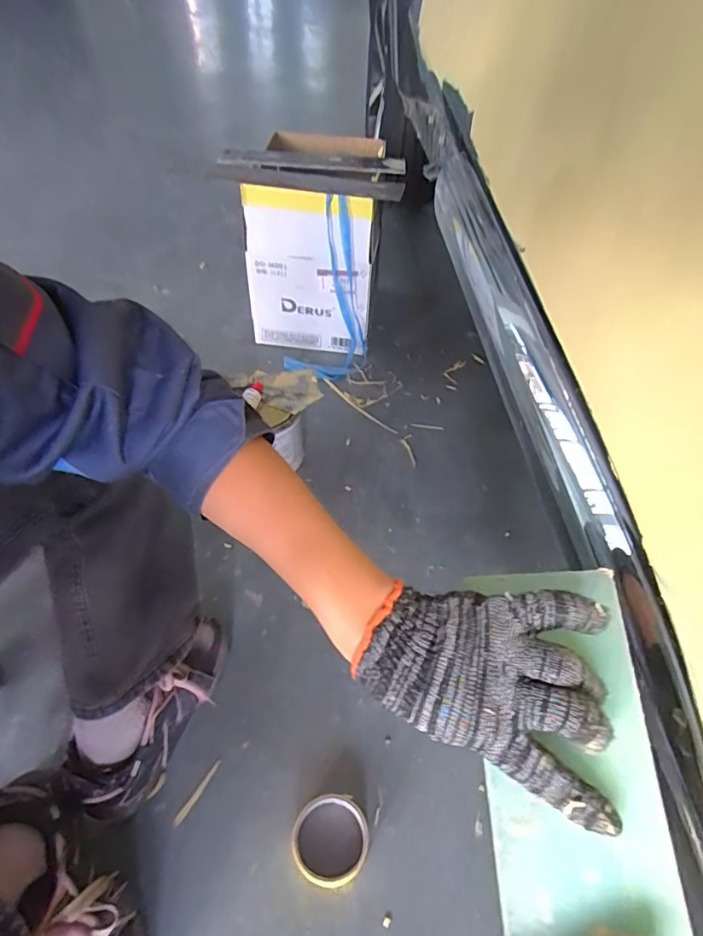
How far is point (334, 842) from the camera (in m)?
0.575
